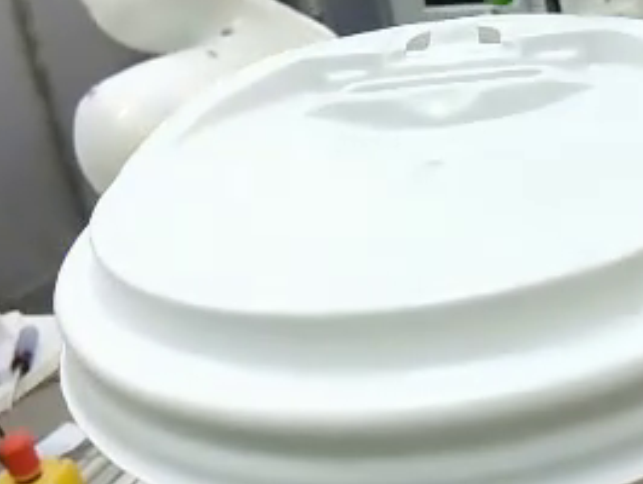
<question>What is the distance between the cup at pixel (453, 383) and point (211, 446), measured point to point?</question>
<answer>2.1 centimeters</answer>
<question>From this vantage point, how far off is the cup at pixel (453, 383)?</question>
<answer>6.3 centimeters</answer>
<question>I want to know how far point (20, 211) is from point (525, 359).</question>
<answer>389.4 centimeters</answer>
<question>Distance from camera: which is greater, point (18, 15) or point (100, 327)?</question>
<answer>point (18, 15)</answer>
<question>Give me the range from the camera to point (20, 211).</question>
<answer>371.8 centimeters</answer>
